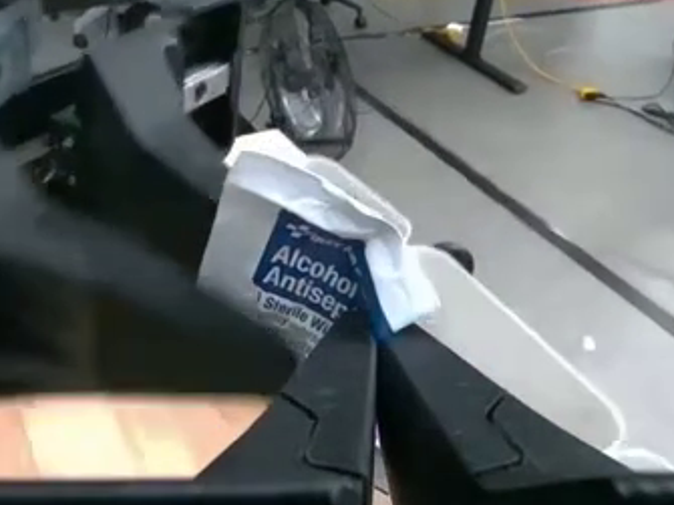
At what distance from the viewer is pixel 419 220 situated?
7.063 ft

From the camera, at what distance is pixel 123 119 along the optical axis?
0.437 ft

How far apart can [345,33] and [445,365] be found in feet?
11.595

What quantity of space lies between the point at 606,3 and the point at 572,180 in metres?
2.453

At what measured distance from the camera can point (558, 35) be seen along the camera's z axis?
3728 millimetres

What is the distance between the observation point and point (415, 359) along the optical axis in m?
0.085

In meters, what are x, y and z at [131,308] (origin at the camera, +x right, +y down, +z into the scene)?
(-0.033, 0.009, 0.105)

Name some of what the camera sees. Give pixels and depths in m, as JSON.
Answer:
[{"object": "crumpled white alcohol wipe packet", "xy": [310, 264], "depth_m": 0.106}]

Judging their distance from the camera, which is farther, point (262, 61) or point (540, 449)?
point (262, 61)

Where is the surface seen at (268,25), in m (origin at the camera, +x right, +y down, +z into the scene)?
(-0.233, -0.767, 2.152)

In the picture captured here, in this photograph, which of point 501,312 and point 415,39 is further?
point 415,39

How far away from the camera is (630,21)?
13.217 ft

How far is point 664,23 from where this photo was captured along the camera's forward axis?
403.9 centimetres

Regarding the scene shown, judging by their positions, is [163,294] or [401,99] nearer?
[163,294]

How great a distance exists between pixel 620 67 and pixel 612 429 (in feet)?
11.462

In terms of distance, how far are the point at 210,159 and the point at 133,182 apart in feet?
0.059

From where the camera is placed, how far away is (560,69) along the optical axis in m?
3.329

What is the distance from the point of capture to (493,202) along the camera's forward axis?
228.8 cm
